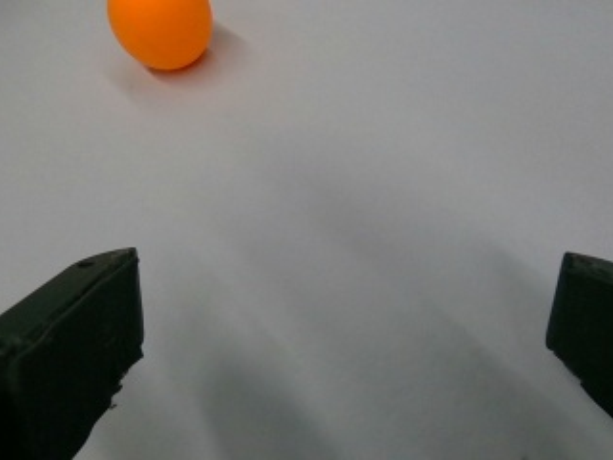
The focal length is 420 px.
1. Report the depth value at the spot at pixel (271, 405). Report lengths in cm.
10.7cm.
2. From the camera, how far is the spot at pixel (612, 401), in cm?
7.4cm, roughly.
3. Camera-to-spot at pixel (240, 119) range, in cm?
That's 16.2cm.
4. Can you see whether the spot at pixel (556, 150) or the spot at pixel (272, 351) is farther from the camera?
The spot at pixel (556, 150), I'd say.
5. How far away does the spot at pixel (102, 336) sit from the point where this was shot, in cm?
Maybe 6.6cm.
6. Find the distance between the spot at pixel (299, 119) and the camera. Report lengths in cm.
Depth: 16.0cm.
